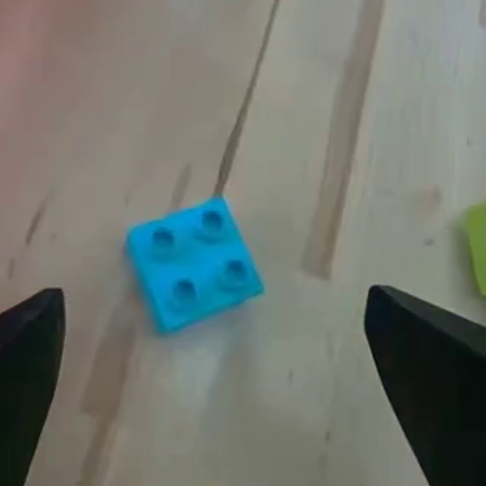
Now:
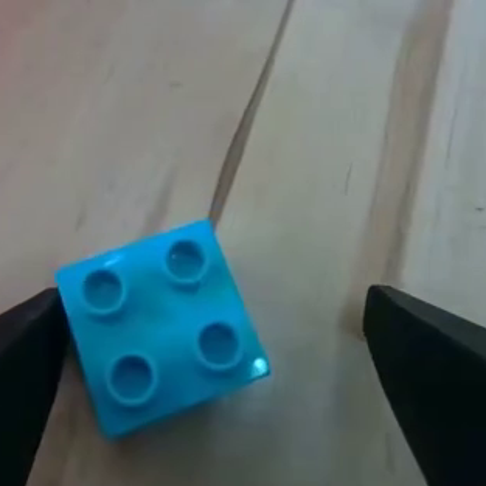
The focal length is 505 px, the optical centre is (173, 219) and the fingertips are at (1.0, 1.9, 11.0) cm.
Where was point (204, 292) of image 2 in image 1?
[223, 242]
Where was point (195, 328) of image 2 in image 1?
[220, 263]
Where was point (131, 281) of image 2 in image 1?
[179, 236]
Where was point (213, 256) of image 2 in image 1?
[228, 221]
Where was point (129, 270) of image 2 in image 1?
[178, 229]
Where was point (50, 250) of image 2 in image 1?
[109, 220]
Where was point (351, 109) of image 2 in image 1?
[307, 123]
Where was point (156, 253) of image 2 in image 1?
[194, 218]
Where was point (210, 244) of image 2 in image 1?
[226, 213]
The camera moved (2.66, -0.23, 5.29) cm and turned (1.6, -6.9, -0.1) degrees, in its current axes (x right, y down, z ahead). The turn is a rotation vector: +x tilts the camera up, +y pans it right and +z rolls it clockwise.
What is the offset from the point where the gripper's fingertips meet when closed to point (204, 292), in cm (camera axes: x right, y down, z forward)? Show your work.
Match in image 1: (223, 242)
Lens distortion: small
With the camera's turn undone = (223, 242) rotated by (-1.6, 6.9, 0.1) degrees = (286, 257)
Disparity in x = 286 - 204 = 82 px
Pixels from centre = 286 - 173 = 113 px
Depth = (focal length × move right - pixels from centre × move ahead) / disparity = (505 × 2.66 - 113 × 5.29) / 82 = (1343.3 - 597.77) / 82 = 745.53 / 82 = 9.1 cm
Right of the camera = (x - centre x) × depth / focal length = (204 - 173) × 9.1 / 505 = 0.6 cm
Down from the camera = (y - centre y) × depth / focal length = (292 - 219) × 9.1 / 505 = 1.3 cm
Offset = (right, down, depth) - fingertips = (0.6, 1.3, 9.1) - (1.0, 1.9, 11.0) = (-0.4, -0.6, -1.9) cm
Between the fingers? maybe
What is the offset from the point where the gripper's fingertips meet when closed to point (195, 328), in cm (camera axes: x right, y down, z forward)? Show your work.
Match in image 1: (220, 263)
Lens distortion: small
With the camera's turn undone = (220, 263) rotated by (-1.6, 6.9, 0.1) degrees = (282, 278)
Disparity in x = 282 - 195 = 87 px
Pixels from centre = 282 - 173 = 109 px
Depth = (focal length × move right - pixels from centre × move ahead) / disparity = (505 × 2.66 - 109 × 5.29) / 87 = (1343.3 - 576.61) / 87 = 766.69 / 87 = 8.8 cm
Right of the camera = (x - centre x) × depth / focal length = (195 - 173) × 8.8 / 505 = 0.4 cm
Down from the camera = (y - centre y) × depth / focal length = (328 - 219) × 8.8 / 505 = 1.9 cm
Offset = (right, down, depth) - fingertips = (0.4, 1.9, 8.8) - (1.0, 1.9, 11.0) = (-0.6, 0.0, -2.2) cm
Between the fingers? yes
